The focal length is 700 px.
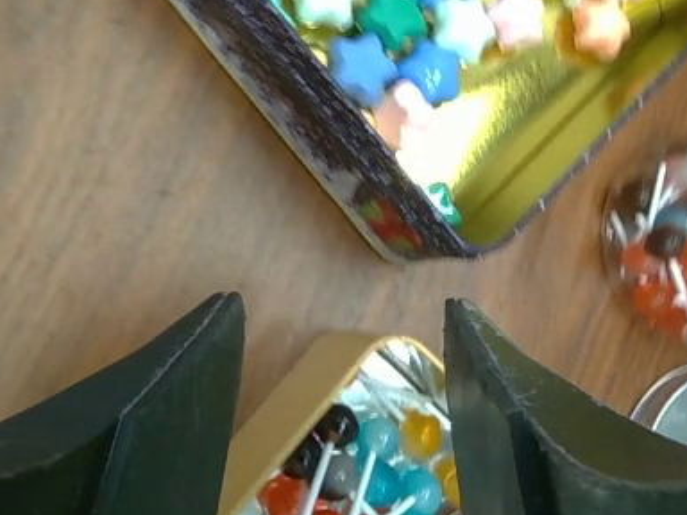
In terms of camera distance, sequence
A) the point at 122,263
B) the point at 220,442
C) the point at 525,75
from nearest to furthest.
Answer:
the point at 220,442 < the point at 122,263 < the point at 525,75

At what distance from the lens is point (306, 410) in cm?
19.7

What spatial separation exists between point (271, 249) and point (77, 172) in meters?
0.063

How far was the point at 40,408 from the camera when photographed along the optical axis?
9.0 cm

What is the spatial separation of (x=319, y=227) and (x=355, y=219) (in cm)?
1.3

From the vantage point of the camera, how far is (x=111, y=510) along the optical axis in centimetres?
7.6

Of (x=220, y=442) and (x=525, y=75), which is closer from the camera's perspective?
(x=220, y=442)

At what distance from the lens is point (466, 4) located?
9.25 inches

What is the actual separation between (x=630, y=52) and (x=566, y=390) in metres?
0.211

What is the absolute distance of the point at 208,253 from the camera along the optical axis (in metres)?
0.223

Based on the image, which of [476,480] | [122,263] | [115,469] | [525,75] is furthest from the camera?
[525,75]

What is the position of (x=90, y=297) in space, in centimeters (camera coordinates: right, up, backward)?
(-7.5, -1.2, -21.2)

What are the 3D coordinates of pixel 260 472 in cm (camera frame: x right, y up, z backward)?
(-2.1, -5.6, -18.8)

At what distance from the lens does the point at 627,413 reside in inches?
10.62

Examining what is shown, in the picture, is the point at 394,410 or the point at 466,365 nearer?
the point at 466,365

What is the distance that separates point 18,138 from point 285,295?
9.3 centimetres

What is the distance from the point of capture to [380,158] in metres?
0.188

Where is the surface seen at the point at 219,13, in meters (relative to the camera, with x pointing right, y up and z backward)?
(-0.036, 0.071, -0.201)

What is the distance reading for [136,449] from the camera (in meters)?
0.083

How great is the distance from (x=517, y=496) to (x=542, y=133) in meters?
0.201

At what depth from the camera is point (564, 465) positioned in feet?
0.213

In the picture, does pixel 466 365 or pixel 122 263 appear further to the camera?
pixel 122 263

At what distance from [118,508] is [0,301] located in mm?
146
